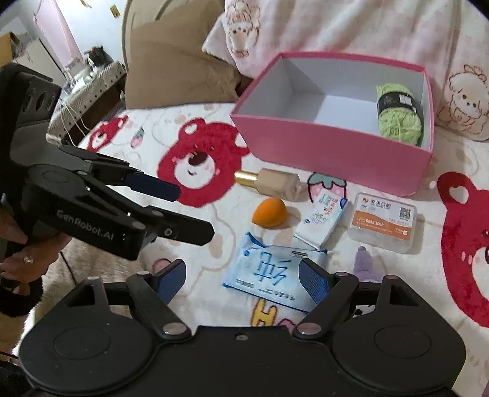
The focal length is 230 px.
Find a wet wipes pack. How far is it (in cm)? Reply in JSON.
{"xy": [262, 270], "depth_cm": 28.7}
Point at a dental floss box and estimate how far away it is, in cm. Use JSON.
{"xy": [314, 229], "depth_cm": 28.7}
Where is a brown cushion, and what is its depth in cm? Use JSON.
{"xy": [170, 72], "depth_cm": 55.9}
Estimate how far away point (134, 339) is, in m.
0.049
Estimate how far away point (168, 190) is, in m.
0.220
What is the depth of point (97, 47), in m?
1.023
